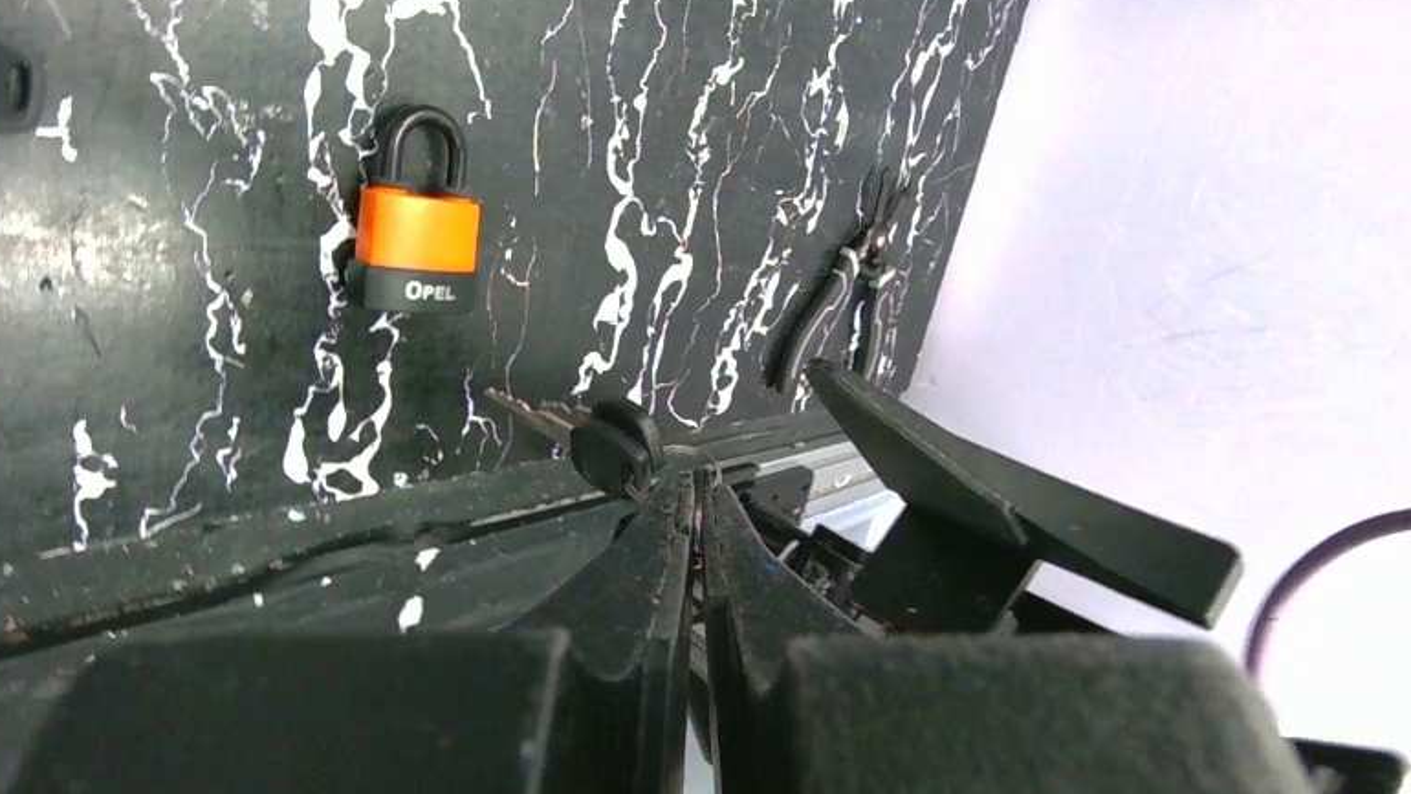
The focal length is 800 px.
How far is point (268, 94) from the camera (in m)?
0.244
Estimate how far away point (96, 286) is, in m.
0.229
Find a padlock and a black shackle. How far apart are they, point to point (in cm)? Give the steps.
Padlock: at (416, 233), depth ~ 27.6 cm
Black shackle: at (416, 118), depth ~ 27.1 cm
Difference in the image plane ~ 3.9 cm
Depth difference = 27.6 - 27.1 = 0.5 cm
Distance = sqrt(difference in the image plane**2 + depth difference**2) = sqrt(3.9**2 + 0.5**2) = 3.9 cm
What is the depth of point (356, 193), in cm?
27.6
